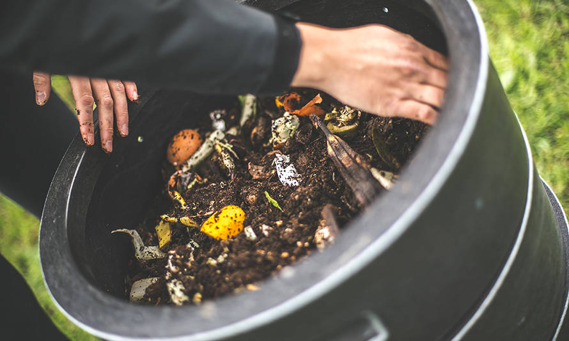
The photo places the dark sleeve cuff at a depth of 55.0 cm.
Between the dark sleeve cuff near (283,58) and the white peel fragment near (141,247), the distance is 38.1 cm.
